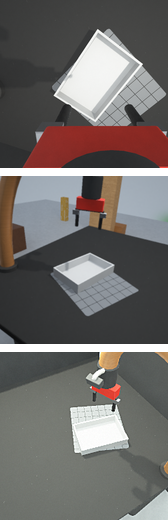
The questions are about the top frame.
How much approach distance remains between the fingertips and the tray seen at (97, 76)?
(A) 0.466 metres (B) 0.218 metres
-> B
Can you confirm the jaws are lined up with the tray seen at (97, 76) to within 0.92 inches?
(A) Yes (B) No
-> A
